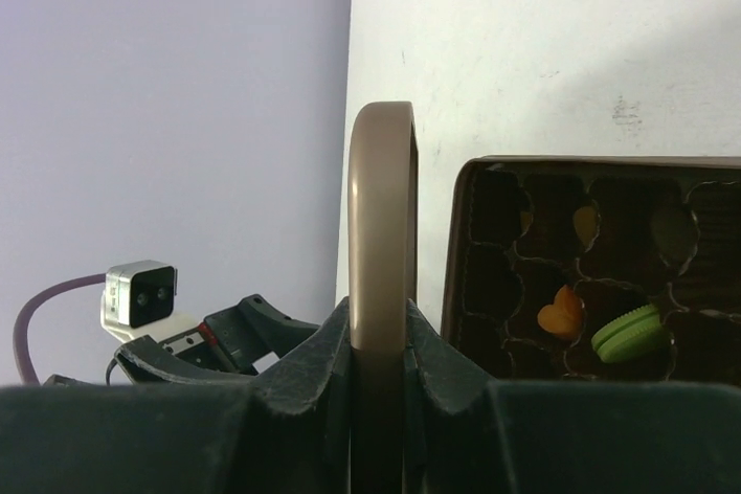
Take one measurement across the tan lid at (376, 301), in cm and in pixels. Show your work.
True span ≈ 1.3 cm
Endpoints: (349, 301), (407, 301)
Apparent span = 407 - 349 = 58 px
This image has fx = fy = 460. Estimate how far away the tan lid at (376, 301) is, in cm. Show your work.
Distance = focal length · true span / apparent span = 460 · 1.3 / 58 = 10.3 cm
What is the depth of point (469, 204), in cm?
26.8
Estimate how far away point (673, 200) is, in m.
0.181
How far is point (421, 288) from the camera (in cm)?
44.1
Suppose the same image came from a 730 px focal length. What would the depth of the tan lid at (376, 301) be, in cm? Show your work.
Distance = focal length · true span / apparent span = 730 · 1.3 / 58 = 16.4 cm
